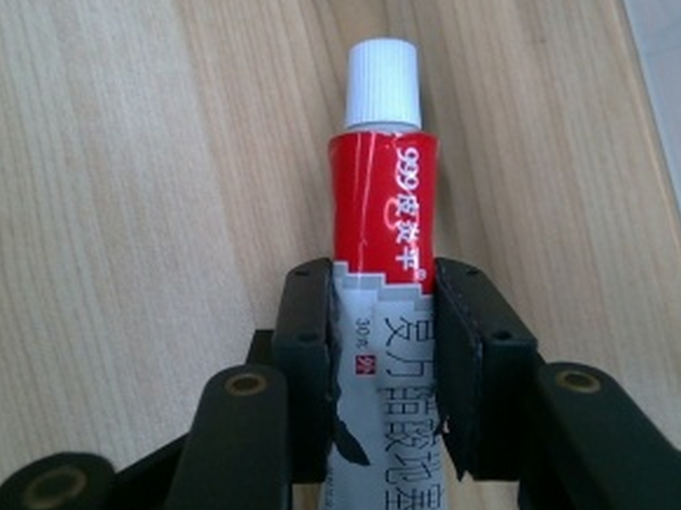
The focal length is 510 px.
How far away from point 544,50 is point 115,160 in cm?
9.9

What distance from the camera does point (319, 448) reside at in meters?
0.073

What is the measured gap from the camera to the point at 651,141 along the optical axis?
0.114 metres

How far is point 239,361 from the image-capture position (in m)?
0.112

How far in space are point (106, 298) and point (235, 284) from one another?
0.029 metres

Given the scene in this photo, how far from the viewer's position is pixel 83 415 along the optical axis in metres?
0.111

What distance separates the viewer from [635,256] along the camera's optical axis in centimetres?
11.3

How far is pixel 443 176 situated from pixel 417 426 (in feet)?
0.182

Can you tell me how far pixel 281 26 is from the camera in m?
0.115

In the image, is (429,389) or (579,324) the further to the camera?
(579,324)

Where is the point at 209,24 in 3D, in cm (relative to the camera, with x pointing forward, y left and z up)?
(11.5, 2.9, 5.2)

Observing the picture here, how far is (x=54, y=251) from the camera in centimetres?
11.2

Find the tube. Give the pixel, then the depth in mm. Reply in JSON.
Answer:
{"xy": [380, 274], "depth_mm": 84}

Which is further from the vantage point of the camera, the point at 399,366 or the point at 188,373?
the point at 188,373

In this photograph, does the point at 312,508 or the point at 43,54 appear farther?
the point at 43,54

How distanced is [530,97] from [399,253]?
0.057 metres

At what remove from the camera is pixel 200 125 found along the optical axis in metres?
0.114

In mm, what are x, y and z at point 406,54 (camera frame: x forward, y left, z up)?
(87, -11, 34)
